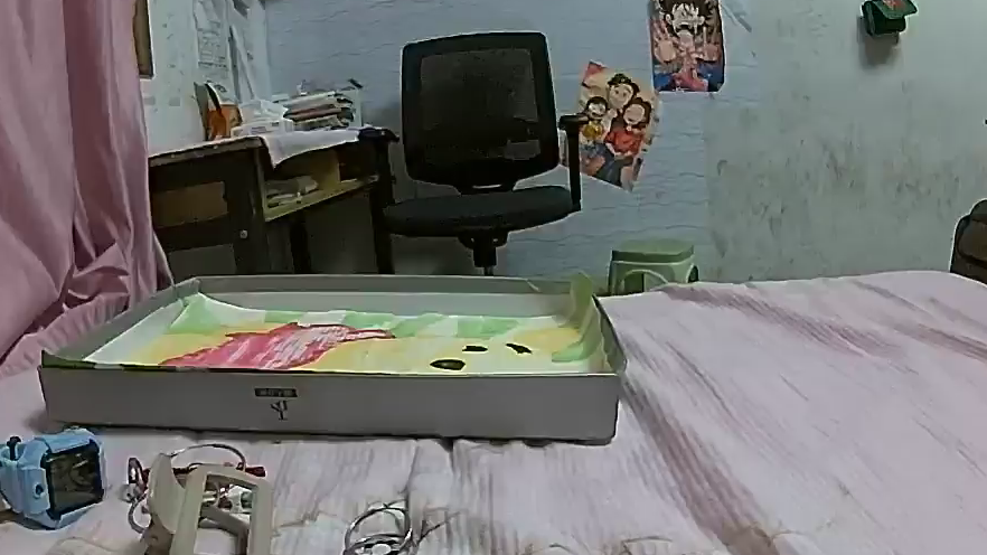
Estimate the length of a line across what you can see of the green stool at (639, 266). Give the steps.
Real span: about 25.8 cm
Endpoints: (610, 271), (694, 257)
Apparent span = sqrt((694 - 610)^2 + (271 - 257)^2) = 85 px
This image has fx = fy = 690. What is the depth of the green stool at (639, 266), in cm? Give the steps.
Depth = focal length * real span / apparent span = 690 * 25.8 / 85 = 209.4 cm
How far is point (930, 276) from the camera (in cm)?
61.7
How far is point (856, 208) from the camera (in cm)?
211.2
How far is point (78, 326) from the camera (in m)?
0.927
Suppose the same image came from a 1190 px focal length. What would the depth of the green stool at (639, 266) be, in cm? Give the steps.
Depth = focal length * real span / apparent span = 1190 * 25.8 / 85 = 361.2 cm
